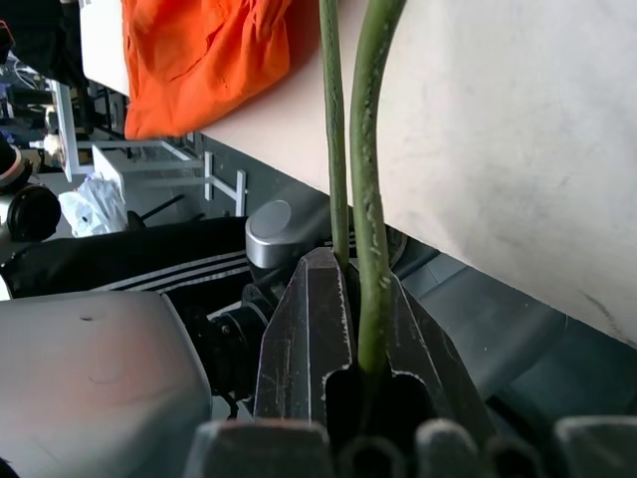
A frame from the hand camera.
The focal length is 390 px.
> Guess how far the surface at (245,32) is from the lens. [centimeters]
15.5 centimeters.
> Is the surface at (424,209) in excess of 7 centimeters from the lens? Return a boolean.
True
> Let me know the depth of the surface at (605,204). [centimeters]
9.7 centimeters.
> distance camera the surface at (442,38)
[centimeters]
12.4 centimeters.
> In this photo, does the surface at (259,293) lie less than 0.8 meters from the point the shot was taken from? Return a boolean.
True
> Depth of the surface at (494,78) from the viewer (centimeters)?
11.3 centimeters.
